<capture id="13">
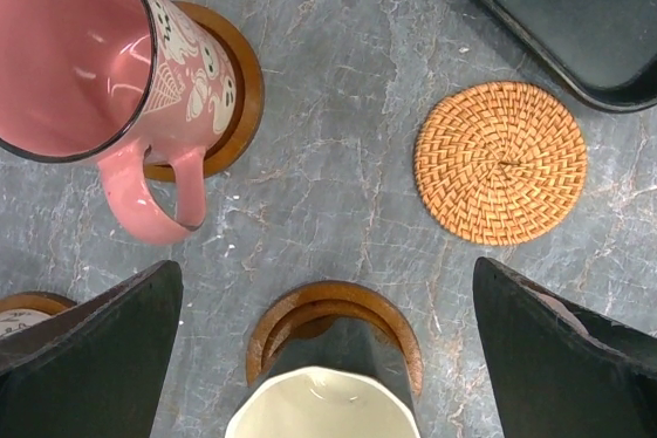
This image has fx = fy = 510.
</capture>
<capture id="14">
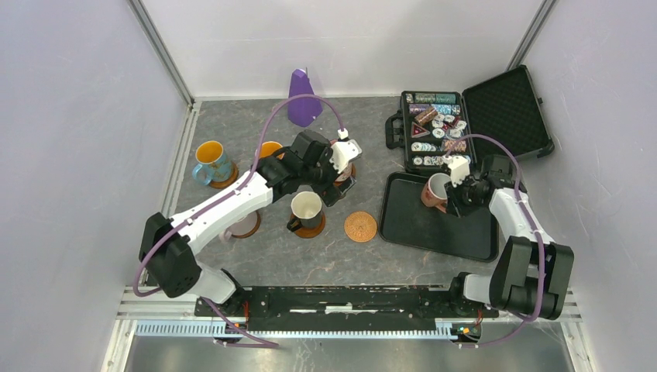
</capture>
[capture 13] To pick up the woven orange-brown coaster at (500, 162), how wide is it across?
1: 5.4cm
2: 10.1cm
2

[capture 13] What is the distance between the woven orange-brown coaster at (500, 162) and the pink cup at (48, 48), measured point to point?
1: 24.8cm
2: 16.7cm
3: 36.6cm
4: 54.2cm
1

